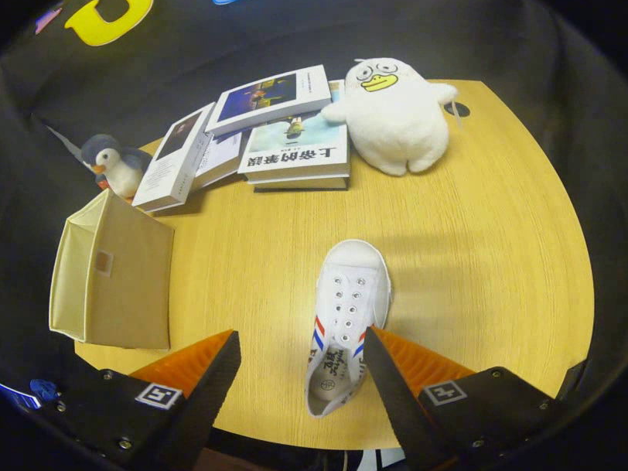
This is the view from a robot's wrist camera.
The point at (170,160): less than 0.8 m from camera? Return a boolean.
true

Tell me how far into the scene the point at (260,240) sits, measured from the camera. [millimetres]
Roughly 396 mm.

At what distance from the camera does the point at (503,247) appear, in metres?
Roughly 0.288 m.

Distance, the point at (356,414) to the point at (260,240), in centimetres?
My estimate is 32.9 cm.

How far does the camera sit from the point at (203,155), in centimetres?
Close to 44.8 cm.

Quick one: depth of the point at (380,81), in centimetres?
The camera is 27.8 cm from the point at (380,81).

